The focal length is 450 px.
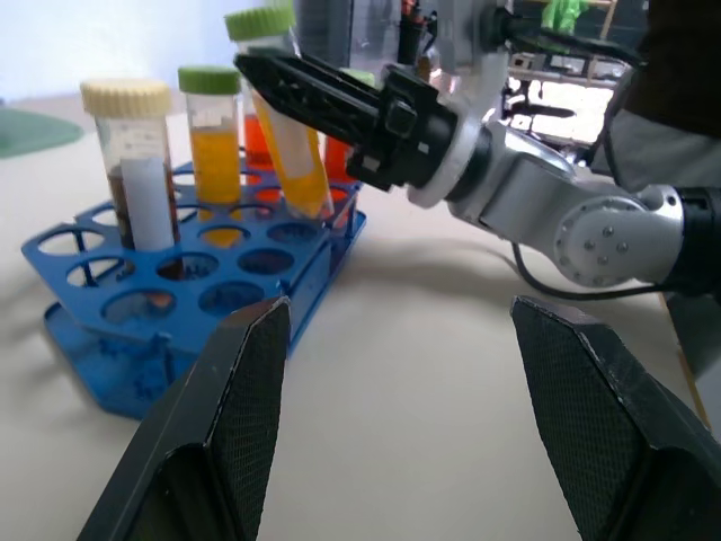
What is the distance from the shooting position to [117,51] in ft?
2.517

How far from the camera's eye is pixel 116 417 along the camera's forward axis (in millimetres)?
192

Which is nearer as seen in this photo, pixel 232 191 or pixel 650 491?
pixel 650 491

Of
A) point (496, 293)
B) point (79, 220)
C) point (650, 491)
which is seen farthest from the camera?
point (496, 293)

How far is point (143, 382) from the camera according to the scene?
20.2 cm

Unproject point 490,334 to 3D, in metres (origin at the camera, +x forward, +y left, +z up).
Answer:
(0.261, -0.075, -0.037)

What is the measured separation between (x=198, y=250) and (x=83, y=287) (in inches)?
2.17

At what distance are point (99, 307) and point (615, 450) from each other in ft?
0.619

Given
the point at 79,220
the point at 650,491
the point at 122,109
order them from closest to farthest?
the point at 650,491
the point at 122,109
the point at 79,220

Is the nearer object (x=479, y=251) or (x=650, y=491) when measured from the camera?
(x=650, y=491)

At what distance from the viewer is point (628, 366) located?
0.069m

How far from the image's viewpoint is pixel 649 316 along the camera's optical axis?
292mm

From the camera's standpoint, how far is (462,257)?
0.346 metres

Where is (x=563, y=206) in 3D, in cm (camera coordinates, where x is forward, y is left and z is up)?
(25.9, -11.8, 3.8)

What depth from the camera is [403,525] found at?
16.1cm

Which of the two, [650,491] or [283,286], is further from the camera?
[283,286]

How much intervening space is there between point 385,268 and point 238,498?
0.259 metres

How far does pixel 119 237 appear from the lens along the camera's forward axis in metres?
0.225

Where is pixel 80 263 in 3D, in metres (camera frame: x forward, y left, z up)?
(0.212, 0.135, 0.004)

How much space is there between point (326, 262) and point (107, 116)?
0.134m

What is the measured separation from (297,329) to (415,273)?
107mm

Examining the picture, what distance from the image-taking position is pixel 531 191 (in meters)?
0.259

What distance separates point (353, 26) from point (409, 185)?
1041 millimetres
